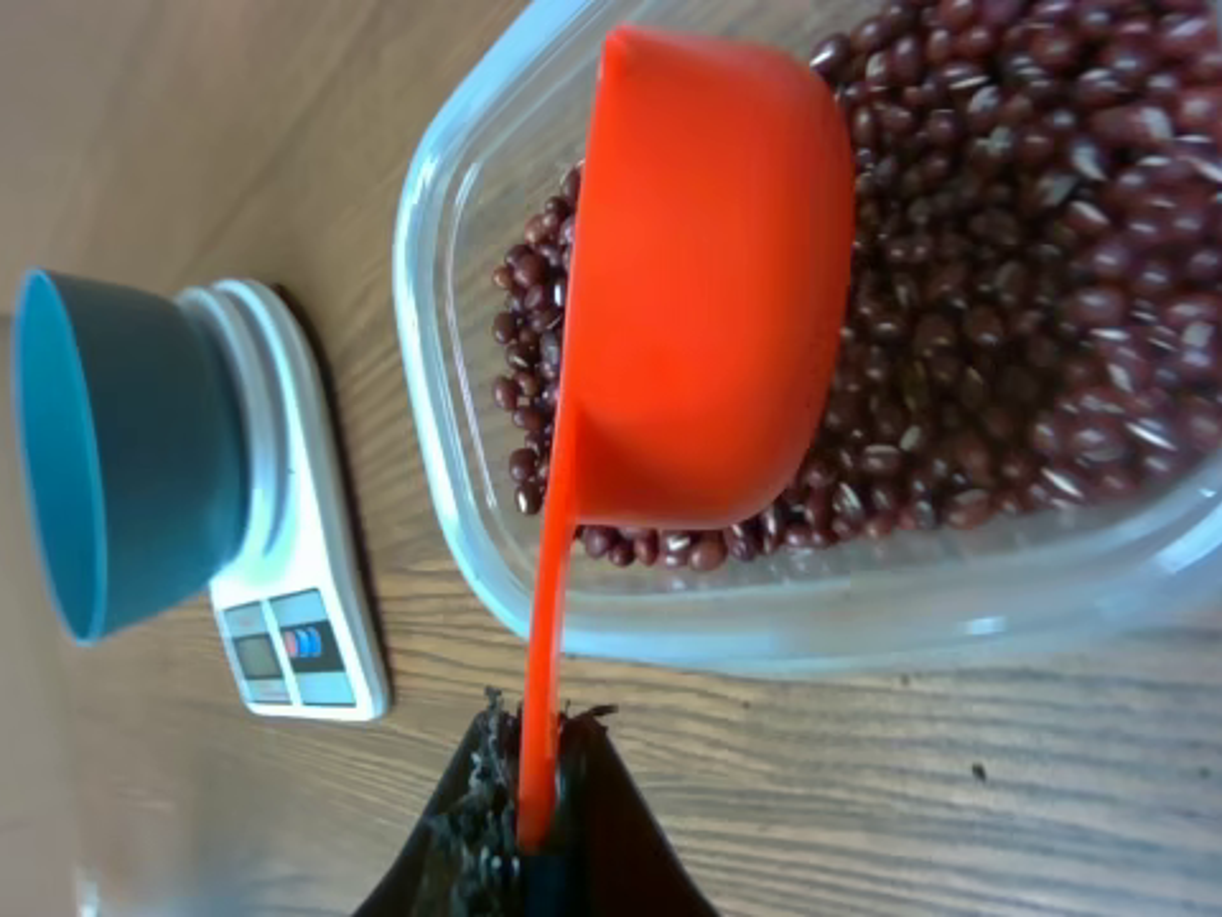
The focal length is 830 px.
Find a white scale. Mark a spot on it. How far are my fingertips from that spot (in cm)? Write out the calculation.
Where the fingertips would meet: pixel (556, 758), depth ~ 9.5 cm
White scale: pixel (286, 594), depth ~ 39.1 cm
Ahead = object depth - fingertip depth = 39.1 - 9.5 = 29.6 cm
Right of the fingertips ~ -12.9 cm
Down from the fingertips ~ 3.1 cm
Total distance = sqrt(ahead**2 + right**2 + down**2) = sqrt(29.6**2 + (-12.9)**2 + 3.1**2) = 32.4 cm
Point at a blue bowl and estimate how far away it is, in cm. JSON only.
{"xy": [126, 403], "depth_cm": 31.4}
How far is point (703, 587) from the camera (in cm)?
17.2
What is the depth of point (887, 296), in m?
0.149
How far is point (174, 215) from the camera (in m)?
0.528
